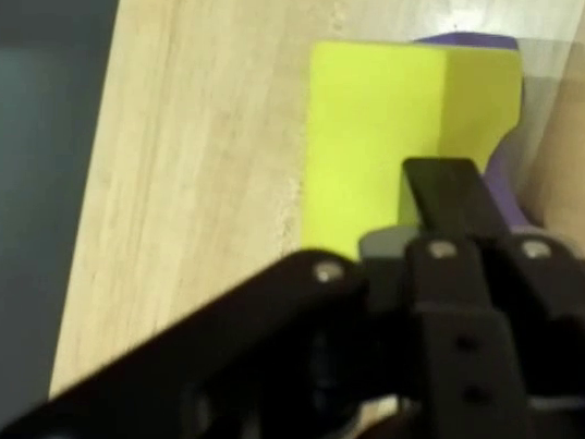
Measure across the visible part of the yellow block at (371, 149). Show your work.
True size ≈ 4.2 cm
Edges: (305, 145), (489, 157)
Size in the image = √((489 − 305)² + (157 − 145)²) = 184 px
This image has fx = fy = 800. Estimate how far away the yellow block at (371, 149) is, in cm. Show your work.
Distance from the camera = focal length × true size ÷ size in the image = 800 × 4.2 ÷ 184 = 18.3 cm
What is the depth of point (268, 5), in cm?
30.5
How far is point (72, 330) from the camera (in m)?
0.395
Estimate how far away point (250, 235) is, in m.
0.315
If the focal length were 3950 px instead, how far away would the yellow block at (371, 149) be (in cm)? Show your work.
Distance from the camera = focal length × true size ÷ size in the image = 3950 × 4.2 ÷ 184 = 90.2 cm
